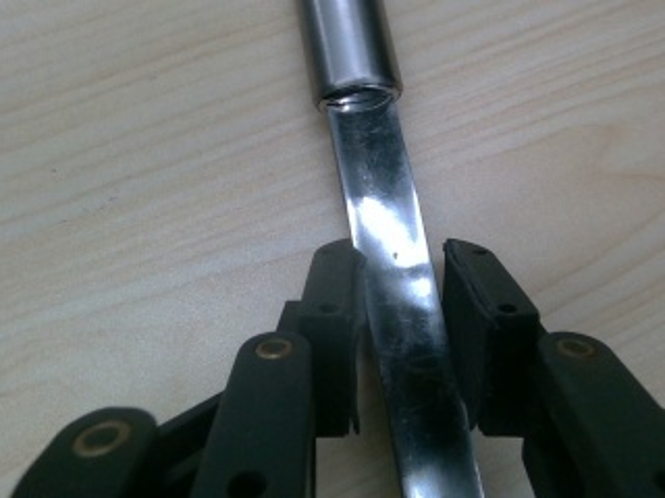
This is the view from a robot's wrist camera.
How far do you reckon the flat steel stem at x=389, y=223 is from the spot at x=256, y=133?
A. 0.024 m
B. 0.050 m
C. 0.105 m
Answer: B
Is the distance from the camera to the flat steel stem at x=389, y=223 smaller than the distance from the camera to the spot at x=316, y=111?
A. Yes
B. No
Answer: A
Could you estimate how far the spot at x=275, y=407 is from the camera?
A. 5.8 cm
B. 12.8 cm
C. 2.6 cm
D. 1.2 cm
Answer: A
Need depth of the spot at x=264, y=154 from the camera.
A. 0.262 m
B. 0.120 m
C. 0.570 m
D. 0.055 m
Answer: B
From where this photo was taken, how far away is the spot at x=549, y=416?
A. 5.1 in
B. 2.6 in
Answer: B
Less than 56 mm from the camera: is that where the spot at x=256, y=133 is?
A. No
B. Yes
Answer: A
